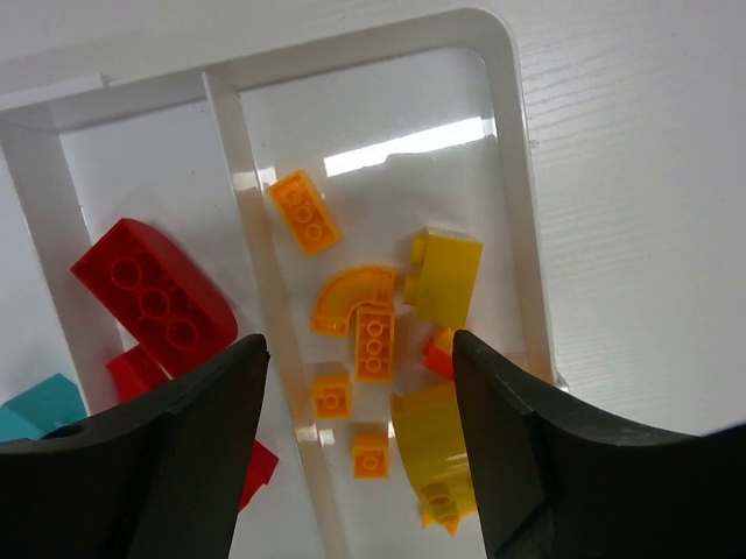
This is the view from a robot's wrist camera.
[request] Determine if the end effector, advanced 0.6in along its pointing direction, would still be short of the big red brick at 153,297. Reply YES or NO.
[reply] YES
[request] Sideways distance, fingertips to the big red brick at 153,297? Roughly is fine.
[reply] Best guess: 3in left.
